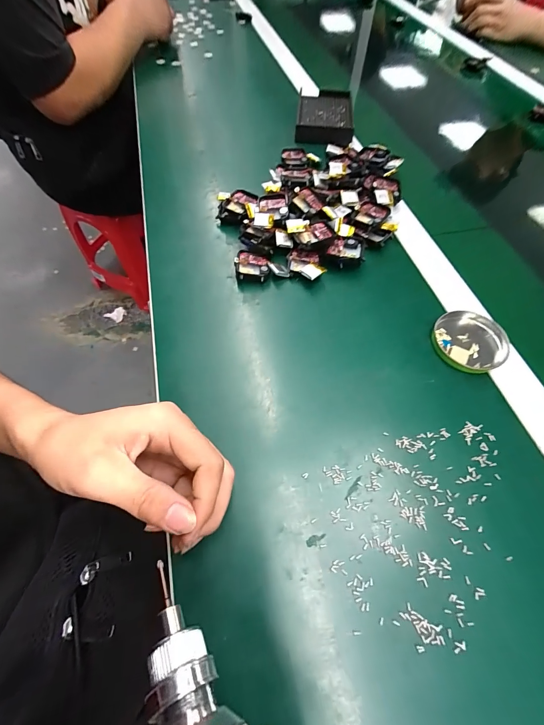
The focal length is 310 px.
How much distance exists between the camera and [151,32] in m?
0.655

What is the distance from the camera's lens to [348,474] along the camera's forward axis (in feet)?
0.794

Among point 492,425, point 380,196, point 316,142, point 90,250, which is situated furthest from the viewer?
point 90,250

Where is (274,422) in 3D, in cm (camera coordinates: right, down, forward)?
(0.2, 5.1, 26.4)

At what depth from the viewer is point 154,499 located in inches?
6.47

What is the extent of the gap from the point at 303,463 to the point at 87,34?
0.822 metres

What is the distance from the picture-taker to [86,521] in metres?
0.320

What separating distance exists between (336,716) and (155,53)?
1.025 metres

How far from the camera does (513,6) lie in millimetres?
709

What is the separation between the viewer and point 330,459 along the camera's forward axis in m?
0.247

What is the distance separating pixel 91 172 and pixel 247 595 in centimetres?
79.5

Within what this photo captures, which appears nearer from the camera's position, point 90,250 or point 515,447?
point 515,447

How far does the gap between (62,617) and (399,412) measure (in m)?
0.309

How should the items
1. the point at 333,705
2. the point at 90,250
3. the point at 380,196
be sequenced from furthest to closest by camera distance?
1. the point at 90,250
2. the point at 380,196
3. the point at 333,705

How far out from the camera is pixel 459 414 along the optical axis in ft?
0.872

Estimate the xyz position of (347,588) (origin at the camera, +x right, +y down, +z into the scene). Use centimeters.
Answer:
(5.0, 15.0, 20.6)

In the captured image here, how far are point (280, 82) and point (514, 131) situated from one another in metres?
0.968

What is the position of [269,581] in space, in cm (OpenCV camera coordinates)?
(-0.1, 14.7, 20.9)

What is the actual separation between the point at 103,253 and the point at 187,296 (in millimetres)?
1242

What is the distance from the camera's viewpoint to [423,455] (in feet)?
0.816

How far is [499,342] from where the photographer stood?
297 millimetres

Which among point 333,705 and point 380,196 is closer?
point 333,705

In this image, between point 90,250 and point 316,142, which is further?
point 90,250
